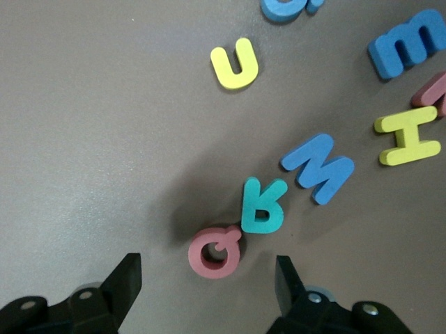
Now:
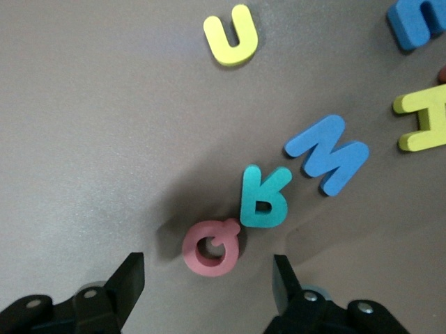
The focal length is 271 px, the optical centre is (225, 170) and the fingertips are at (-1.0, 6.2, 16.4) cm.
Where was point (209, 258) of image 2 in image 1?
[212, 262]
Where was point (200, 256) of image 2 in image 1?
[204, 260]
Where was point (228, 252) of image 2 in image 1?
[230, 256]
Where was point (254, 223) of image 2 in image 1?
[254, 229]
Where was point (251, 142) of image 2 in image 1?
[251, 157]
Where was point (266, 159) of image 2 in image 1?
[264, 172]
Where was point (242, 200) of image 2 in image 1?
[243, 209]
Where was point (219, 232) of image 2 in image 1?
[222, 238]
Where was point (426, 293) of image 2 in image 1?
[405, 289]
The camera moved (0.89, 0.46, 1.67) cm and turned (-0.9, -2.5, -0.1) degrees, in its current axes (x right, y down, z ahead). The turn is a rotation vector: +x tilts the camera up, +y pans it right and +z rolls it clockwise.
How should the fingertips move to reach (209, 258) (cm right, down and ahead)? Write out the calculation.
In image 1: (212, 262)
Lens distortion: small
With the camera's turn undone = (212, 262) rotated by (0.9, 2.5, 0.1) degrees = (224, 257)
Shift in x = 224 - 209 = 15 px
Pixels from centre = 224 - 225 = -1 px
Depth = (focal length * move right - pixels from centre * move ahead) / shift = (271 * 0.89 - (-1) * 1.67) / 15 = (241.19 - (-1.67)) / 15 = 242.86 / 15 = 16.2 cm
Right of the camera = (x - centre x) * depth / focal length = (209 - 225) * 16.2 / 271 = -1.0 cm
Down from the camera = (y - centre y) * depth / focal length = (258 - 170) * 16.2 / 271 = 5.3 cm
From the fingertips = (right, down, depth) - fingertips = (-1.0, 5.3, 16.2) - (-1.0, 6.2, 16.4) = (0.0, -0.9, -0.2) cm
Would the fingertips close on that exact spot? yes
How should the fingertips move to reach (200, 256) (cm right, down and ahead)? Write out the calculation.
In image 1: (204, 260)
Lens distortion: small
With the camera's turn undone = (204, 260) rotated by (0.9, 2.5, 0.1) degrees = (216, 255)
Shift in x = 216 - 200 = 16 px
Pixels from centre = 216 - 225 = -9 px
Depth = (focal length * move right - pixels from centre * move ahead) / shift = (271 * 0.89 - (-9) * 1.67) / 16 = (241.19 - (-15.03)) / 16 = 256.22 / 16 = 16.0 cm
Right of the camera = (x - centre x) * depth / focal length = (200 - 225) * 16.0 / 271 = -1.5 cm
Down from the camera = (y - centre y) * depth / focal length = (256 - 170) * 16.0 / 271 = 5.1 cm
From the fingertips = (right, down, depth) - fingertips = (-1.5, 5.1, 16.0) - (-1.0, 6.2, 16.4) = (-0.5, -1.1, -0.4) cm
Would the fingertips close on that exact spot? maybe
